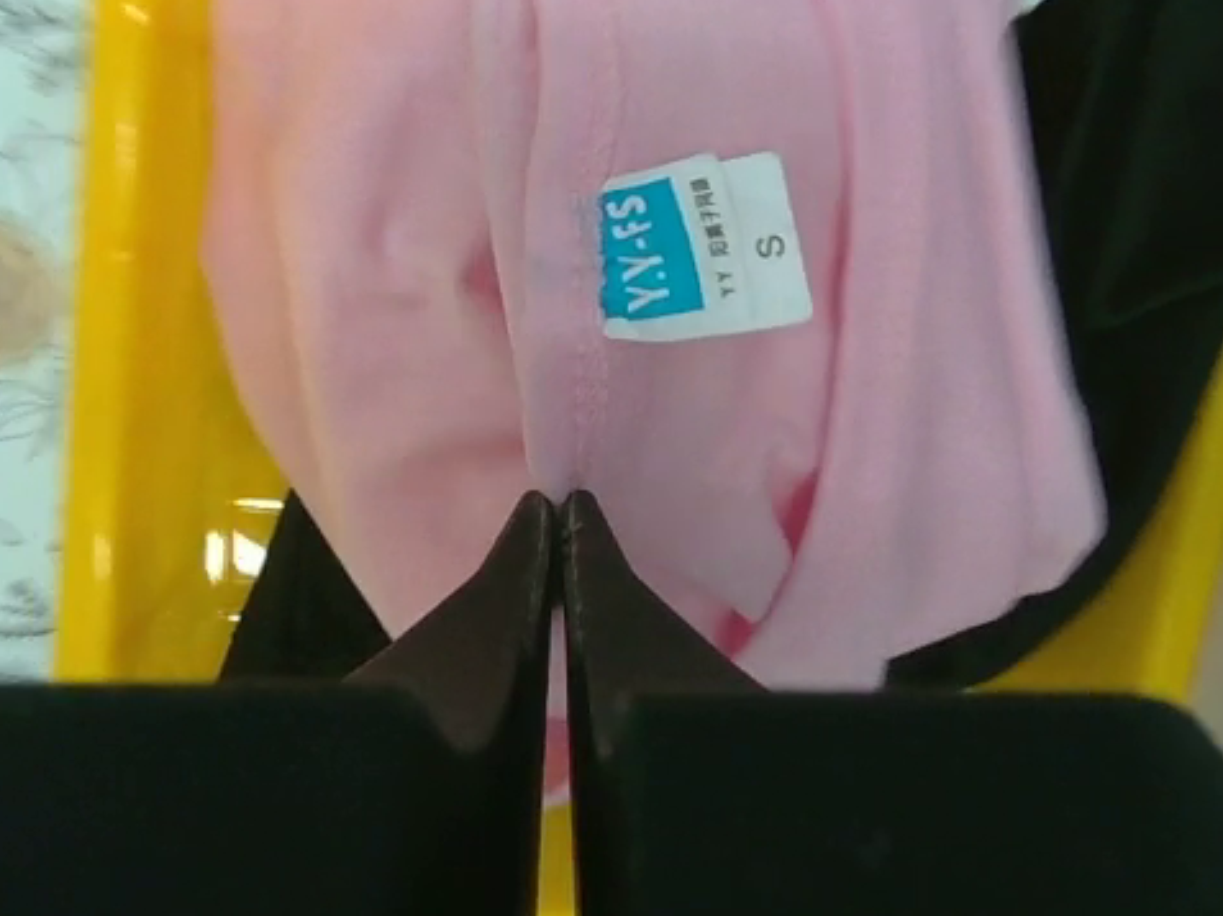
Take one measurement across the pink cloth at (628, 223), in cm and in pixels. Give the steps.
Real size ≈ 16.7 cm
Edges: (208, 223), (1037, 223)
Size in the image = 1037 − 208 = 829 px
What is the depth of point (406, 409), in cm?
18.7
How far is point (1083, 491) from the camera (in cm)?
20.2
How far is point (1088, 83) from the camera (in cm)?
19.9
